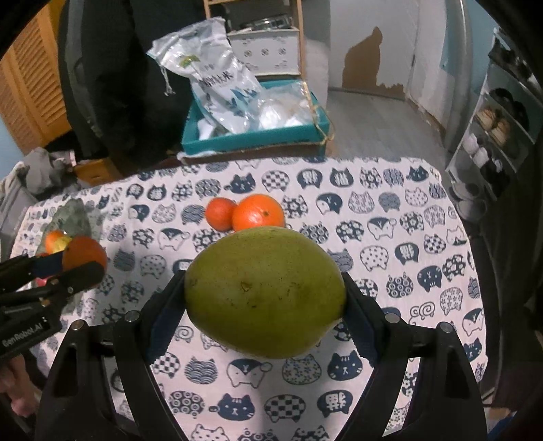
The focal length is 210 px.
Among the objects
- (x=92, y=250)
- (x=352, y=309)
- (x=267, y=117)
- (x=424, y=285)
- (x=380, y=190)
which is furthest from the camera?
(x=267, y=117)

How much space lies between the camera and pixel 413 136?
101.5cm

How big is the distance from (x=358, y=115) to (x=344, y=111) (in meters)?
0.095

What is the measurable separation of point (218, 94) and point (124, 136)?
1.066 ft

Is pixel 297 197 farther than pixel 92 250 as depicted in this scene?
Yes

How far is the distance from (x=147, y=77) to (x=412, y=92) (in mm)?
1793

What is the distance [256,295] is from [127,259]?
275 millimetres

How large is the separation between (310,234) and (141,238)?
256 millimetres

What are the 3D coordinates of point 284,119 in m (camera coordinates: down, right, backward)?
(-0.243, 0.034, -0.467)

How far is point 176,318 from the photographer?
86 mm

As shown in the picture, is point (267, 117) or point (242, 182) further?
point (267, 117)

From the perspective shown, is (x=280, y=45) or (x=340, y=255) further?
(x=280, y=45)

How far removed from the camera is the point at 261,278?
8.5cm

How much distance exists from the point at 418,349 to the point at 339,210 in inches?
10.07

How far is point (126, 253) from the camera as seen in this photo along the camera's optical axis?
0.861 feet

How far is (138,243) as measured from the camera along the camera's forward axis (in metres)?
0.275

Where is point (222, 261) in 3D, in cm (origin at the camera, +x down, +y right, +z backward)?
(1.8, -2.2, -9.1)

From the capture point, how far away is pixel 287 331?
82mm

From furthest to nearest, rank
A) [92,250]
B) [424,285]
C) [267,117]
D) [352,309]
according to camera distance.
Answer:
[267,117] → [424,285] → [92,250] → [352,309]

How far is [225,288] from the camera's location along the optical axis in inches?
3.33

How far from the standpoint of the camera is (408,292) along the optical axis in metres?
0.222

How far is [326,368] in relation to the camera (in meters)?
0.186

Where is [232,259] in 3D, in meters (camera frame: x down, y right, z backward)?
(0.017, -0.017, -0.090)
